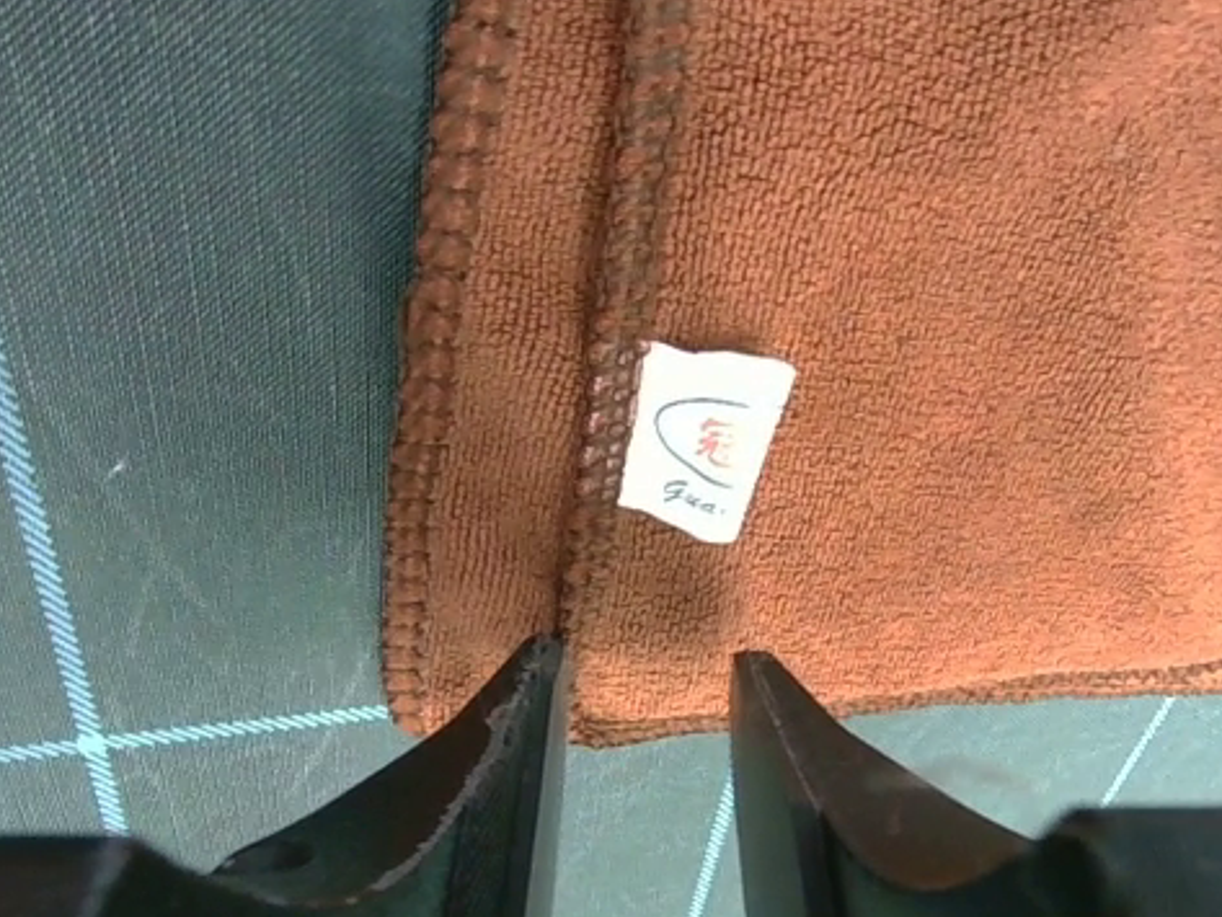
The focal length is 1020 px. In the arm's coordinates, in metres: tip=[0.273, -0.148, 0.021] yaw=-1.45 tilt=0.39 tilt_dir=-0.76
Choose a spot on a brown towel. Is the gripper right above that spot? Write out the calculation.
Brown towel: pixel (1099, 215)
Spot straight below the gripper: (636, 649)
Error right in the image ≈ 0.060 m
Error up in the image ≈ 0.062 m
Image right, in the arm's axes = (cos(yaw), sin(yaw)) = (cos(-1.45), sin(-1.45)) = (0.121, -0.993)
Image up, in the arm's axes = (-sin(yaw), cos(yaw)) = (0.993, 0.121)
Move = error right × image right + error up × image up = 0.060 × (0.121, -0.993) + 0.062 × (0.993, 0.121) = (0.069, -0.052) m
Goal = tip + move = (0.273, -0.148) + (0.069, -0.052) = (0.342, -0.200) m
Distance to move = √(0.069² + (-0.052)²) = 0.086 m
Lined up (within 0.02 m)? 0.086 ≥ 0.02, so no
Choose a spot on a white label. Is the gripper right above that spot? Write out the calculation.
White label: pixel (709, 409)
Spot straight below the gripper: (636, 649)
Error right in the image ≈ 0.009 m
Error up in the image ≈ 0.041 m
Image right, in the arm's axes = (cos(yaw), sin(yaw)) = (cos(-1.45), sin(-1.45)) = (0.121, -0.993)
Image up, in the arm's axes = (-sin(yaw), cos(yaw)) = (0.993, 0.121)
Move = error right × image right + error up × image up = 0.009 × (0.121, -0.993) + 0.041 × (0.993, 0.121) = (0.042, -0.004) m
Goal = tip + move = (0.273, -0.148) + (0.042, -0.004) = (0.315, -0.152) m
Distance to move = √(0.042² + (-0.004)²) = 0.042 m
Lined up (within 0.02 m)? 0.042 ≥ 0.02, so no
